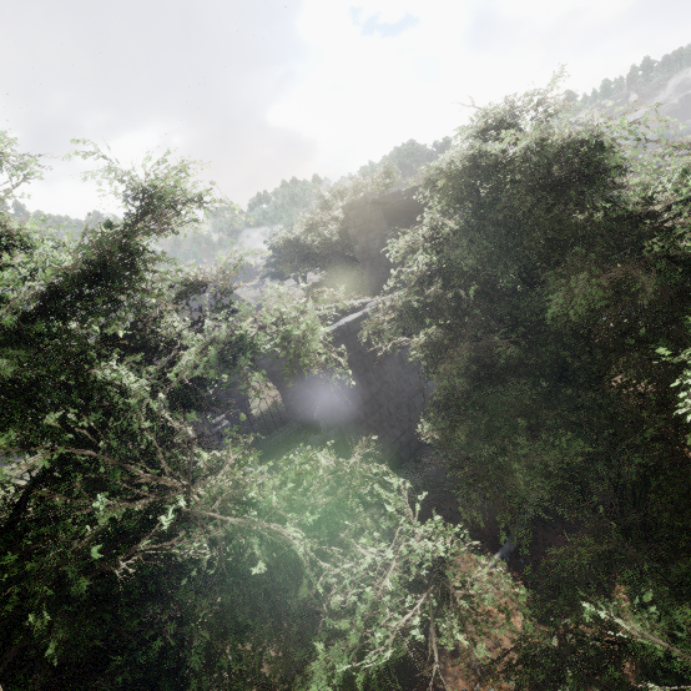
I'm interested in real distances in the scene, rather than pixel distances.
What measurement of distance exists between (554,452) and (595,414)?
1.67 metres

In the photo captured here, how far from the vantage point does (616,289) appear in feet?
20.3

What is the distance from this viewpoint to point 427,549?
320cm

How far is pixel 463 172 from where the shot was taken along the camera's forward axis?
20.6 ft

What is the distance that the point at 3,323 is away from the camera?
134 inches

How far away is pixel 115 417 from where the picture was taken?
448 centimetres

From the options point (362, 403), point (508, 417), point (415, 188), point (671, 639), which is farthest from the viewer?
point (415, 188)

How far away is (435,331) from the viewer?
650cm

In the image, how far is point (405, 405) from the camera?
13027 millimetres

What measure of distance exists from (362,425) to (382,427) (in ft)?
2.84

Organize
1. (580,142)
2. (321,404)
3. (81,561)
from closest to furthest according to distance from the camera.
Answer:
(81,561) → (580,142) → (321,404)

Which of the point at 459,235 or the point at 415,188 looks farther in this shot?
the point at 415,188

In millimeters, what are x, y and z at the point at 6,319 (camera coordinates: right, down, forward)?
(-2740, -208, 3161)

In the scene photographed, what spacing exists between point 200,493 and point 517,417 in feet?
14.3

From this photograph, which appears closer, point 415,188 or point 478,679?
point 478,679

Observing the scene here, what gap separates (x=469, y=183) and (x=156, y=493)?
602 centimetres

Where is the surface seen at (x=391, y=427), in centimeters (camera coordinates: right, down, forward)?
(142, 253, 1252)

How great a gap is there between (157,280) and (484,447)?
5.39 metres

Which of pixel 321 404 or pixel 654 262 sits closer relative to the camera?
pixel 654 262

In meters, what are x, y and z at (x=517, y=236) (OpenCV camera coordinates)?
(2.66, -1.69, 6.20)

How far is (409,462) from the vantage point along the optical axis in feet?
40.4

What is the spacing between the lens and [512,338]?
5.35 meters

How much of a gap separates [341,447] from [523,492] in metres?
6.92
